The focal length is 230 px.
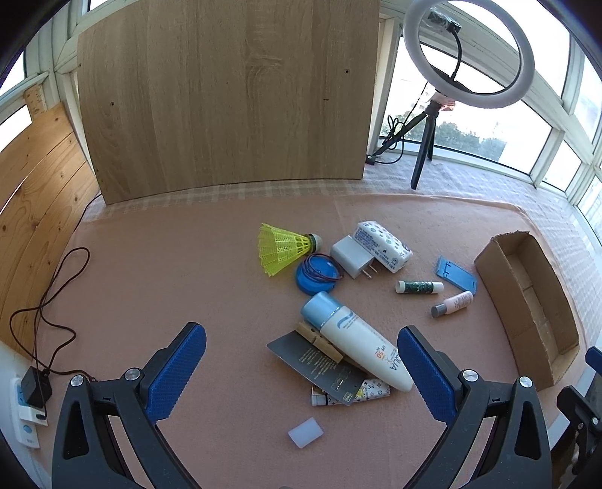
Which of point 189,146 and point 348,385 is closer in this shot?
point 348,385

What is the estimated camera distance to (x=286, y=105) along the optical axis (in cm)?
31.9

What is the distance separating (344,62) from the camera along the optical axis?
10.75 inches

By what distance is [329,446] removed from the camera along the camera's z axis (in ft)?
0.563

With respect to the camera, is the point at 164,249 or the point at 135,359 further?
the point at 164,249

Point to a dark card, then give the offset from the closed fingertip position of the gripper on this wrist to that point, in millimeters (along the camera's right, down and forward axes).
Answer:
(312,357), offset (10, 69, 90)

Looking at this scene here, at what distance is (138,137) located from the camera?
30.0cm

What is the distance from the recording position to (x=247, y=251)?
0.311 meters

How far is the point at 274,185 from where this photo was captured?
0.405 m

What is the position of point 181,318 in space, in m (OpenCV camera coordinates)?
(-0.145, 0.076, 0.246)

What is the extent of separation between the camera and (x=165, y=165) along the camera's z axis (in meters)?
0.351

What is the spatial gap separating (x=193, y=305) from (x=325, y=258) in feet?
0.585

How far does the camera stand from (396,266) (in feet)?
0.880

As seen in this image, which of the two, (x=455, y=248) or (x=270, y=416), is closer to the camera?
(x=270, y=416)

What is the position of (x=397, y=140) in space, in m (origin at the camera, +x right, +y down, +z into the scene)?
(0.215, -0.261, 0.443)

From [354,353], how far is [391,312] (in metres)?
0.085

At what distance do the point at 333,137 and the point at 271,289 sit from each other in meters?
0.279

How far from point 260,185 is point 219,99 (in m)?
0.174

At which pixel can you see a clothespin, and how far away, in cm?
(320, 340), 23.0 cm
